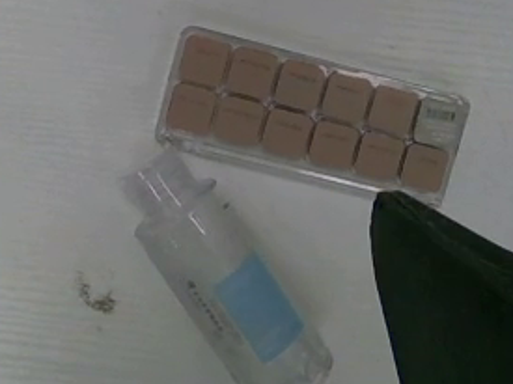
### Which would you need a bigger bag to carry, the brown palette at (252,103) or the blue label at (249,293)?
the brown palette

### From one position equally far from both, which of the blue label at (249,293) or the brown palette at (252,103) would still fit entirely in the frame at a tighter zoom?
the blue label

